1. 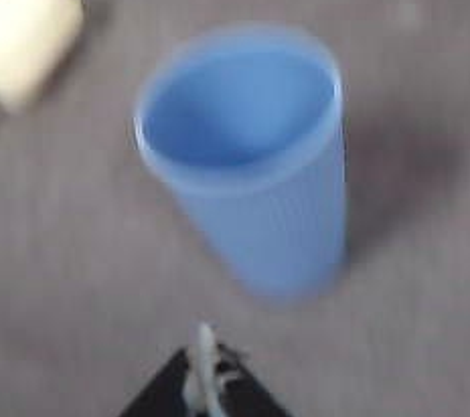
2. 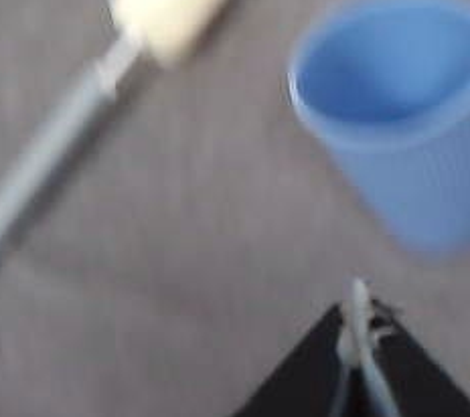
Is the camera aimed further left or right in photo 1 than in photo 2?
right
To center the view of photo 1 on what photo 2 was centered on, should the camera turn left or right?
left
